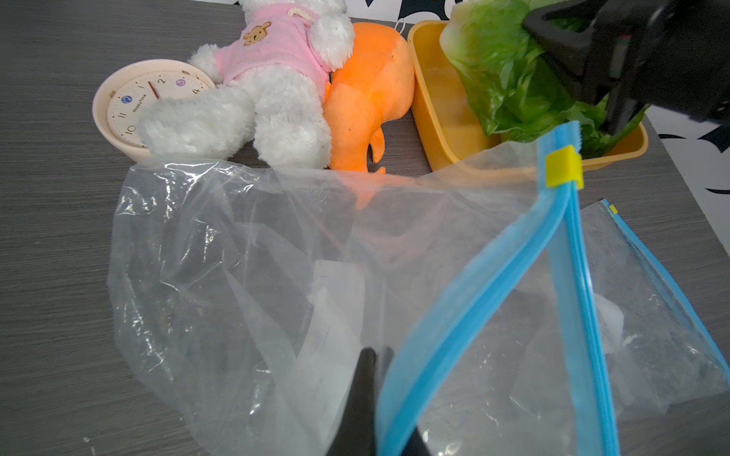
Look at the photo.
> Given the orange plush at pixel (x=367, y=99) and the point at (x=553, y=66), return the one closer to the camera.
The point at (x=553, y=66)
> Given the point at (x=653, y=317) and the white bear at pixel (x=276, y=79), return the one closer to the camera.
The white bear at pixel (x=276, y=79)
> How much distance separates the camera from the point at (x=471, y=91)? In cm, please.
27.5 cm
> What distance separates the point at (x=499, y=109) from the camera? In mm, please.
269 mm
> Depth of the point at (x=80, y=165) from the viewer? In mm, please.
283 mm
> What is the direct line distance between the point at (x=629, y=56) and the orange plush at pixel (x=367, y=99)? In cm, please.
22.2 cm
